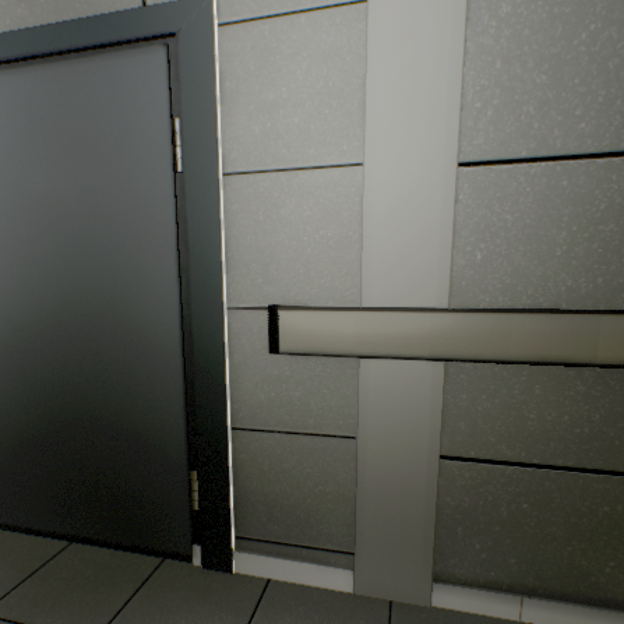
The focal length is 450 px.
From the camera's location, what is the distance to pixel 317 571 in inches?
67.7

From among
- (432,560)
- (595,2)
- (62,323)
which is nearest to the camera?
(595,2)

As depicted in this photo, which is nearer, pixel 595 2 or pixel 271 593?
pixel 595 2

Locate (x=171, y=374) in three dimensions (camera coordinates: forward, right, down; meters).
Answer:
(1.78, -0.58, 0.26)

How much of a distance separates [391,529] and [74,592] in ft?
4.27

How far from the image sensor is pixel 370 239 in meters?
1.58

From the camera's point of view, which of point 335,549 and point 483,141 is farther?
point 335,549

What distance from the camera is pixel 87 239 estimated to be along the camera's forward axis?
5.95ft

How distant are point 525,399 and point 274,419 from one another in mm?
904

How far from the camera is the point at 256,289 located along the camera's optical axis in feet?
5.59

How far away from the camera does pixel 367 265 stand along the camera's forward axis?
62.5 inches

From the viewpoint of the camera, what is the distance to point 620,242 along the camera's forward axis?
1458mm

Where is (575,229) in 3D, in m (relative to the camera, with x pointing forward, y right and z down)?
(1.48, 0.81, -0.25)

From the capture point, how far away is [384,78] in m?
1.54

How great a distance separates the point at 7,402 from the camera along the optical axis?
1.97 m

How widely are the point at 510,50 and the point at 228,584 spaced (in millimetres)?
2139

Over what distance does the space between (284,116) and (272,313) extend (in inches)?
26.8

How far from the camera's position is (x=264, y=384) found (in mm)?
1726

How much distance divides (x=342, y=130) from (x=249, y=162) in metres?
0.35

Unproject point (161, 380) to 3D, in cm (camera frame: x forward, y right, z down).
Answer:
(180, -63, 29)

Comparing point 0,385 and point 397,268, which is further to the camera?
point 0,385

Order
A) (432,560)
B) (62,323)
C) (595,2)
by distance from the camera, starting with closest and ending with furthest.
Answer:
(595,2) → (432,560) → (62,323)

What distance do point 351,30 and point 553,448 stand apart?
1543 millimetres
